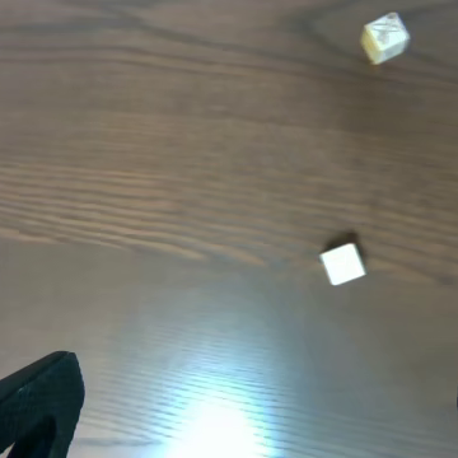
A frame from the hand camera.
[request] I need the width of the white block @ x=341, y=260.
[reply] 31 millimetres.
